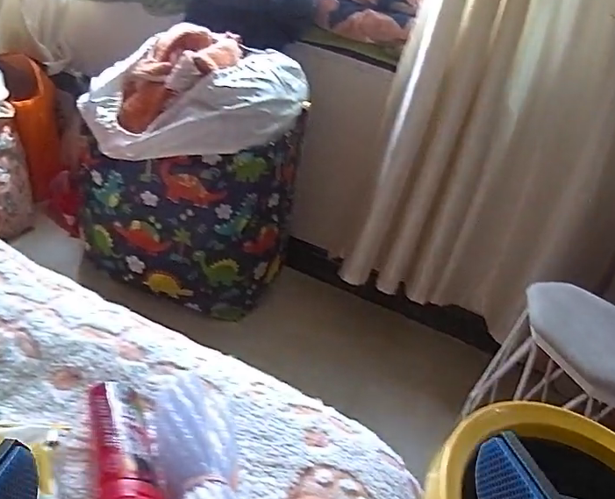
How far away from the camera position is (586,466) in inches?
15.17

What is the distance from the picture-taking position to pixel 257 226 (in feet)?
3.963

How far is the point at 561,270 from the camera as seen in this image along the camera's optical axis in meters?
1.266

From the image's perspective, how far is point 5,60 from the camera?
1.334 meters

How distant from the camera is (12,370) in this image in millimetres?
286

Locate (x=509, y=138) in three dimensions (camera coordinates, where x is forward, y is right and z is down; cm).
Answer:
(119.8, 47.7, -26.7)

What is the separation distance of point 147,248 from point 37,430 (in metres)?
0.980

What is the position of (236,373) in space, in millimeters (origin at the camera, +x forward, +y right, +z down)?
(368, -49, 86)

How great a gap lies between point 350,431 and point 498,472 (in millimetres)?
273

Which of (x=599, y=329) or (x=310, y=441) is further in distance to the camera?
(x=599, y=329)

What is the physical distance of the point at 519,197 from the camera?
1292mm

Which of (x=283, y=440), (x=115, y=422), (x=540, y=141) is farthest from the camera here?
(x=540, y=141)

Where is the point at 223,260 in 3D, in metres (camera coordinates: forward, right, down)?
(1.191, -0.186, 0.022)

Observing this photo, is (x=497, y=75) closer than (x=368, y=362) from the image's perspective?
Yes

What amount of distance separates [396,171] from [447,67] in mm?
278

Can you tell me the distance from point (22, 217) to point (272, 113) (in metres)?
0.773

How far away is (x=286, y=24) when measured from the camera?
1.328m

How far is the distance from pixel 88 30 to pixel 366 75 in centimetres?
89.0

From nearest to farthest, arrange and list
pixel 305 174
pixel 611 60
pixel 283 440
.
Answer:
pixel 283 440 → pixel 611 60 → pixel 305 174

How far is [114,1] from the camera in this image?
1473 mm

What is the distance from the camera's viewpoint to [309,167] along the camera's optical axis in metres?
1.454

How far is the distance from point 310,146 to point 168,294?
21.34 inches
